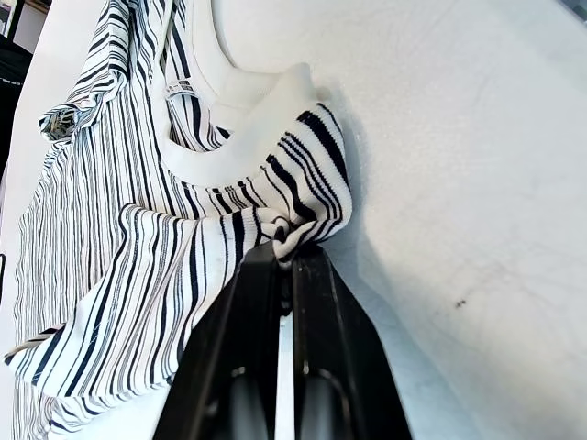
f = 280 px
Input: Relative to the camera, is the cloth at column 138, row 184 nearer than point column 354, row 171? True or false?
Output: False.
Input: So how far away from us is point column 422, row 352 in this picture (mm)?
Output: Approx. 77 millimetres.
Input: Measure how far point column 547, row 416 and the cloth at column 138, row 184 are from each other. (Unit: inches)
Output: Approx. 8.2 inches.
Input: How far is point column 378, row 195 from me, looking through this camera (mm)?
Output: Approx. 89 millimetres.
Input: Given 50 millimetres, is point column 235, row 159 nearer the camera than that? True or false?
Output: False.
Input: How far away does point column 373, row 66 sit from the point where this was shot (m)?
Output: Approx. 0.096 metres.
